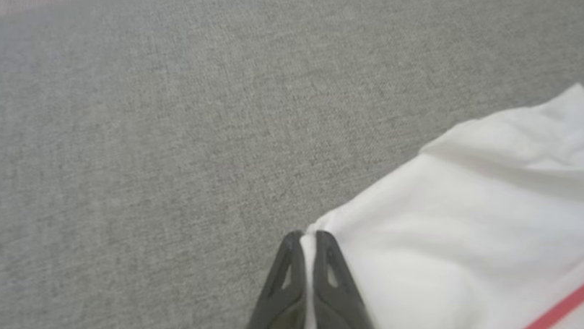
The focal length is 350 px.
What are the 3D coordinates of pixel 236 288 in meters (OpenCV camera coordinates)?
(-0.016, 0.036, 0.100)

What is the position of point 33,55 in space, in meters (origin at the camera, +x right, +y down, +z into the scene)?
(-0.108, -0.045, 0.155)

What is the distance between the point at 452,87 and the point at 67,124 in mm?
143

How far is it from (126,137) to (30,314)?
0.06m

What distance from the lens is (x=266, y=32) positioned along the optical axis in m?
0.15

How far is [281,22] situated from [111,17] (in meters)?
0.08

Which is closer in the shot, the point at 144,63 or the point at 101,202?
the point at 101,202

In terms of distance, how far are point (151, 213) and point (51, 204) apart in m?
0.04

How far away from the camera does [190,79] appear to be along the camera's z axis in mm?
142

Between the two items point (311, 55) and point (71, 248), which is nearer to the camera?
point (71, 248)

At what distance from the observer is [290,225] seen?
108 mm

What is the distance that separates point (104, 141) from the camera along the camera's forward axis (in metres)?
0.13

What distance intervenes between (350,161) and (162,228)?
6.4 cm

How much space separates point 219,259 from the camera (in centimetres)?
10.4

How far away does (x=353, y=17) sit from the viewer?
156 millimetres

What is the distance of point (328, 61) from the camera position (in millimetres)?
143

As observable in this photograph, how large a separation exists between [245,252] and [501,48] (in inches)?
5.00

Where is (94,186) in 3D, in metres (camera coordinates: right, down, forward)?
(-0.066, 0.007, 0.120)

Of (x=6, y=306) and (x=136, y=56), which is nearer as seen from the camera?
(x=6, y=306)

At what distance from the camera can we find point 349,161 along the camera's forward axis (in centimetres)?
11.8

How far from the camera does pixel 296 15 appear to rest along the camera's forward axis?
158 millimetres
